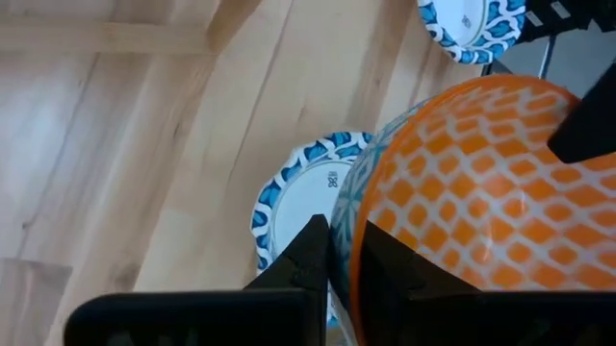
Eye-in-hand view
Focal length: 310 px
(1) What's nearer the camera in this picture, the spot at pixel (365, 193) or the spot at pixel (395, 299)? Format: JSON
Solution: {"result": "spot at pixel (395, 299)"}
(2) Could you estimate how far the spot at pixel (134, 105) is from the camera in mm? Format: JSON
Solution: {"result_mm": 249}
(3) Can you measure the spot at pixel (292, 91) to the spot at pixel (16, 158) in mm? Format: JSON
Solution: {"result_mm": 226}
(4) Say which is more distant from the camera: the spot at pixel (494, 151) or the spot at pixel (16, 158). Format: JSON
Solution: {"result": "spot at pixel (16, 158)"}
